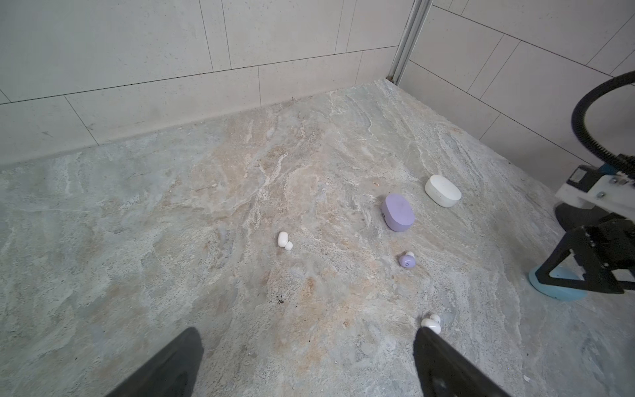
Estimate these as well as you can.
What is the depth value of point x=455, y=301? (Unit: millimetres) A rough figure will do.
About 300 mm
How far back is point x=366, y=62 relative to point x=442, y=223, as seen by the camera? (Unit: millimetres) A rough figure will do.
About 262 mm
how far away is point x=176, y=180 from the camera in this shot
(Unit: millimetres) A rough figure will do.
About 367 mm
